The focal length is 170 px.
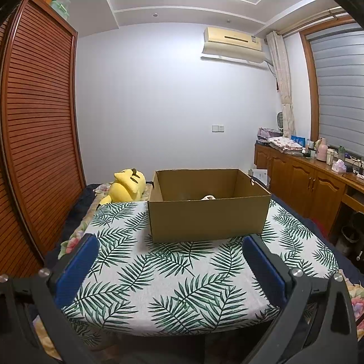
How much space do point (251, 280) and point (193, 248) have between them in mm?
163

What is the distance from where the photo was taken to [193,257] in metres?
0.37

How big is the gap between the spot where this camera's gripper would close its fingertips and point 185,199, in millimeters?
498

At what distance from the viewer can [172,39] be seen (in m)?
1.67

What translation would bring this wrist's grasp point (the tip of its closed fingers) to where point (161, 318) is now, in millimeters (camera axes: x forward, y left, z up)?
(90, 21, -190)

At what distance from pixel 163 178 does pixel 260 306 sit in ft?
1.60

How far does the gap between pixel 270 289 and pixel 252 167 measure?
2.63 m

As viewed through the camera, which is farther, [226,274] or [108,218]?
[108,218]

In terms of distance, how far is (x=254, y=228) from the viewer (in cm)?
42.7

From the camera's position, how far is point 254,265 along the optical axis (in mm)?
90

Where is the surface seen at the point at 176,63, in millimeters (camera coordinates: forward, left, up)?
(1808, 44, 1499)

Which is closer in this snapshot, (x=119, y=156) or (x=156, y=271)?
(x=156, y=271)

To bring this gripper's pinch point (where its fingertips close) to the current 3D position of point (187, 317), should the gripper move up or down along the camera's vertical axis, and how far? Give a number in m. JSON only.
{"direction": "down", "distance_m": 0.189}

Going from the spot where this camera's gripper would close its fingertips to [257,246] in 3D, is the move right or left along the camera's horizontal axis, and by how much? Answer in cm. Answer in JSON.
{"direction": "right", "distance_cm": 5.5}

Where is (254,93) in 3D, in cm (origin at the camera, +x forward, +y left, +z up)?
(206.4, -104.9, 126.1)

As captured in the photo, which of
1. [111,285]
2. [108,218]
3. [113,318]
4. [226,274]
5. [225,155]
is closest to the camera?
[113,318]

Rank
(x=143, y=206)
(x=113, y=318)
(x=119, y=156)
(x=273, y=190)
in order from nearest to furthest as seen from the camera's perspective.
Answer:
1. (x=113, y=318)
2. (x=143, y=206)
3. (x=273, y=190)
4. (x=119, y=156)

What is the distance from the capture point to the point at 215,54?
174.7cm

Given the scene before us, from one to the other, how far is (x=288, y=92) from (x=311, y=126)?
558 mm

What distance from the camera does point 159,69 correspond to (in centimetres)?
180.7

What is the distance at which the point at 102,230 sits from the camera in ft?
1.49

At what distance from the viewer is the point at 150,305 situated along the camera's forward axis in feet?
0.80

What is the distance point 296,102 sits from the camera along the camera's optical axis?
5.571 feet

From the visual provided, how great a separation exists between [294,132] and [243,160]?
2.906 feet

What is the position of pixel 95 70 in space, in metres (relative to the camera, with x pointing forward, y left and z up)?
(1.667, 1.093, 1.462)

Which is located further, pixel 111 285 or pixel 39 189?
pixel 39 189

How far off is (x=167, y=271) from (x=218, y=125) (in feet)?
7.04
